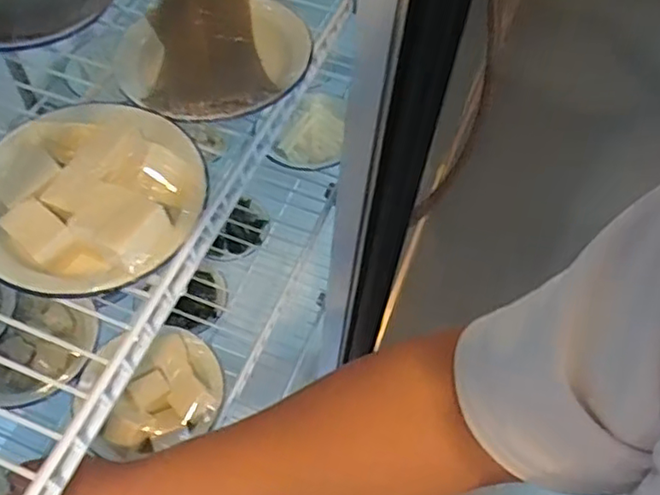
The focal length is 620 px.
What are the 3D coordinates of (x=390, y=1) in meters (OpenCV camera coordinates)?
(0.046, -0.187, 0.467)

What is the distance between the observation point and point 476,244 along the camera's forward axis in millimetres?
1155

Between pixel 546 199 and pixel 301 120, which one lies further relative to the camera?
pixel 546 199

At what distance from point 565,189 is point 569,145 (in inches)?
4.46

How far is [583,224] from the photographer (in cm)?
113.7

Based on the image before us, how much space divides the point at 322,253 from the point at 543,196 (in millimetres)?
507

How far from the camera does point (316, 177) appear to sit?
2.369 feet

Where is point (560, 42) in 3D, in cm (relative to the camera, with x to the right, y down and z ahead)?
(29.7, -26.4, 79.7)

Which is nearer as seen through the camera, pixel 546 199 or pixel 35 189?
pixel 35 189

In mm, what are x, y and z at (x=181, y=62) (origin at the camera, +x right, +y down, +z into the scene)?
(-101, -126, 418)

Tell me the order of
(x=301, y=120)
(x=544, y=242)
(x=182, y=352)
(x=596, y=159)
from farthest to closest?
(x=544, y=242), (x=596, y=159), (x=301, y=120), (x=182, y=352)

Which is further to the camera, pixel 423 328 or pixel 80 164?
pixel 423 328

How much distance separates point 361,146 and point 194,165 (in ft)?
1.020

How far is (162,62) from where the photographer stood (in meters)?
0.422

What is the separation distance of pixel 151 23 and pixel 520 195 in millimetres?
788

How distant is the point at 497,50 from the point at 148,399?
575 millimetres

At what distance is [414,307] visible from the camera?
4.084ft

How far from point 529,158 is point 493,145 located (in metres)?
0.077

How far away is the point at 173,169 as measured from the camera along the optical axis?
0.352m

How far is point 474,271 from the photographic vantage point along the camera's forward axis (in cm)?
119.1

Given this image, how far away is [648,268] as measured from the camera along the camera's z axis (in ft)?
0.829

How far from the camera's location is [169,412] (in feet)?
1.809

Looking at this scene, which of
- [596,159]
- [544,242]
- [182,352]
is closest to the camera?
[182,352]
